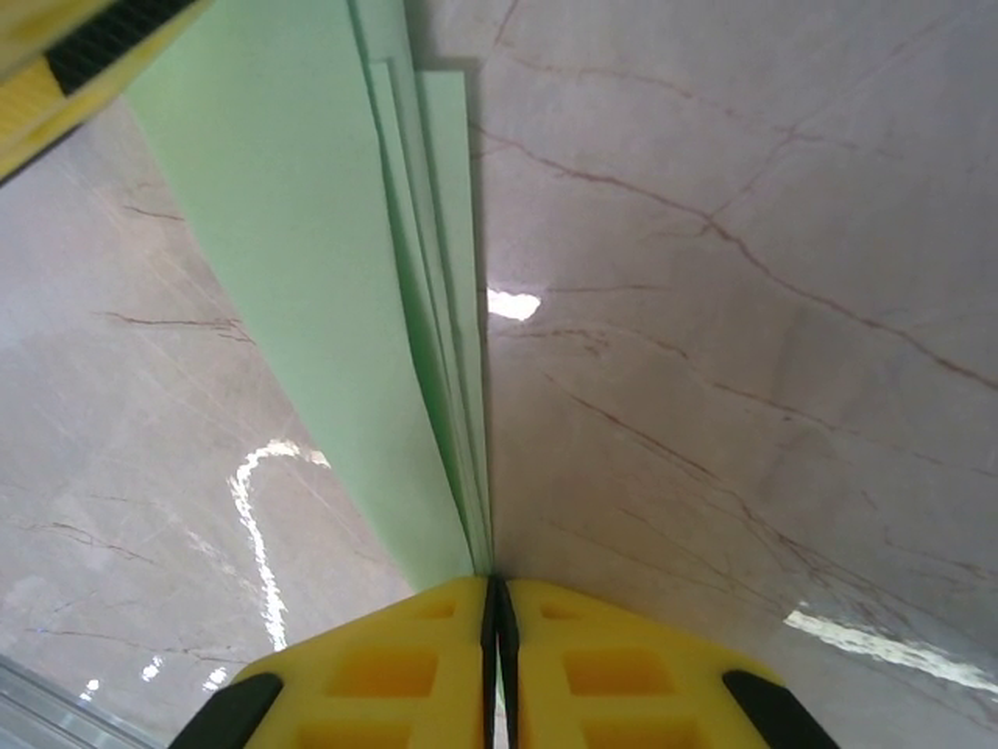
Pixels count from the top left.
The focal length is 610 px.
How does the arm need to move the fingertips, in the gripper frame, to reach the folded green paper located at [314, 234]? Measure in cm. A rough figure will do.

2 to the left, 6 up, 0 forward

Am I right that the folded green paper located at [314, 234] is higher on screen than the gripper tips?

yes

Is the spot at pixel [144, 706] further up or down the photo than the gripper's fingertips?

down

